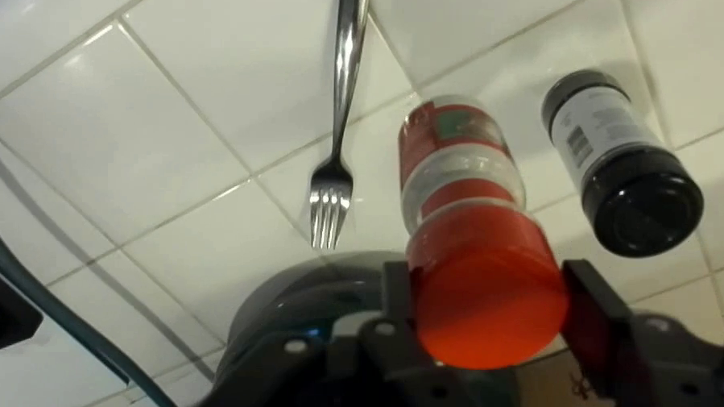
- Farther one, the spot at (x=31, y=176) or the red bottle @ (x=466, y=172)?
- The spot at (x=31, y=176).
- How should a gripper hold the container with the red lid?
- Grip it firmly but gently around its sides, without squeezing hard enough to crush it or twist the lid loose.
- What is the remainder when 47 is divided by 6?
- The remainder is 5, because 6 times 7 is 42 and 47 minus 42 is 5.
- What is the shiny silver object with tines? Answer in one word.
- Fork
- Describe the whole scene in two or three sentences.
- A dark gripper is at a red-lidded container above a surface of white square tiles. A metal utensil and a black-capped container with a pale label lie nearby. A dark rounded object sits behind the gripper, and a dark cable runs along the left side.
- Out of the counter @ (x=226, y=27) and the black bottle @ (x=620, y=162), which is closer in?
- The black bottle.
- Measure the counter @ (x=226, y=27) to the fork @ (x=346, y=68), straight line.
- 6.4 cm.
- Which is farther out, the fork @ (x=346, y=68) or the spot at (x=285, y=242)?
- The spot at (x=285, y=242).
